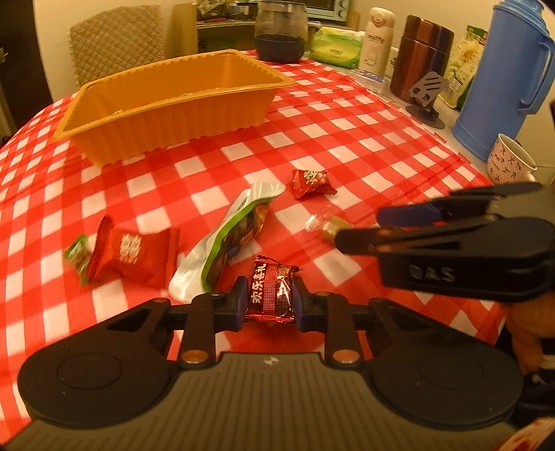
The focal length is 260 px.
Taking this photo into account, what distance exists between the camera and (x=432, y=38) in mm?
343

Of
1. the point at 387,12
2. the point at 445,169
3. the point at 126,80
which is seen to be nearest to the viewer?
the point at 445,169

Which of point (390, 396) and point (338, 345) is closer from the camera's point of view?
point (390, 396)

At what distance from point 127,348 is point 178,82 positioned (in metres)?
0.420

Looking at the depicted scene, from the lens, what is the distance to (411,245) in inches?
4.29

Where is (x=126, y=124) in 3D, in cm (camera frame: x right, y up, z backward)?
(-14.5, 9.5, -21.8)

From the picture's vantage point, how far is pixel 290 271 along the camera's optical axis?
6.25 inches

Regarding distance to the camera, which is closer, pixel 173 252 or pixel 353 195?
pixel 173 252

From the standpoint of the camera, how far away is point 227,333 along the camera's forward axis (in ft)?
0.498

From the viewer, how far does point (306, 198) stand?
0.237 m

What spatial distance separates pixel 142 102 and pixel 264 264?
357 millimetres

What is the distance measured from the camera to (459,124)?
36.9cm

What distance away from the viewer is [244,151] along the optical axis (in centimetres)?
27.9

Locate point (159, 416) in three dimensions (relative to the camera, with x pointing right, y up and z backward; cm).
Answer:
(-2.3, -4.0, -3.7)

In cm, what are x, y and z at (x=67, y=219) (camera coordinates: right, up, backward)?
(-20.4, 0.0, -20.1)

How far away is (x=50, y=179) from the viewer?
0.772 ft

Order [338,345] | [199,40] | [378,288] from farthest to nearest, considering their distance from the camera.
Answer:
[199,40], [378,288], [338,345]

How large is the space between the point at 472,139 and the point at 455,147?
4.6 cm

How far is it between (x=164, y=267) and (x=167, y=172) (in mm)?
118

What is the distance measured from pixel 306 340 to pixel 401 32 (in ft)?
4.366

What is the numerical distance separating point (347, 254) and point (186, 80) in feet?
1.236

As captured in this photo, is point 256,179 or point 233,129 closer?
point 256,179

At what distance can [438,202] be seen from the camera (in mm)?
156
